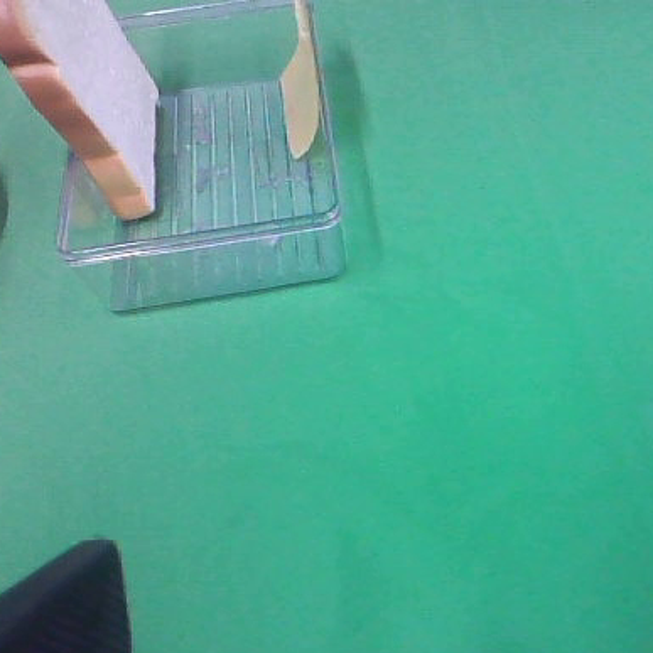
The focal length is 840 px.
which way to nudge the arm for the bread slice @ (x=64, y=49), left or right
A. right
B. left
B.
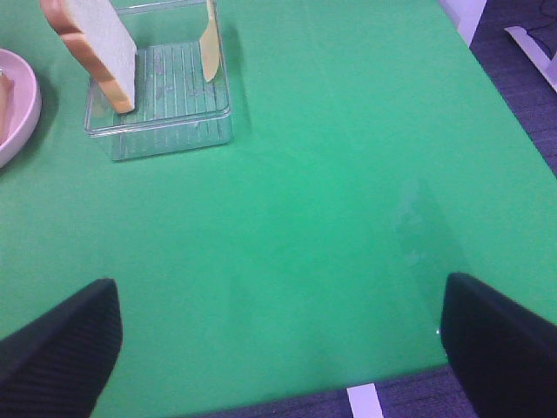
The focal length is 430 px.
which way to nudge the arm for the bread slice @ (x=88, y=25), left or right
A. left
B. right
A.
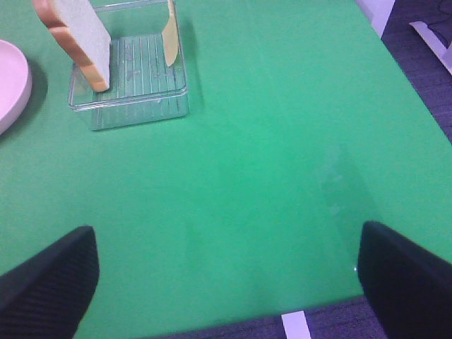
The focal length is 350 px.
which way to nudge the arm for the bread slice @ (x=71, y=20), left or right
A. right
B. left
B.
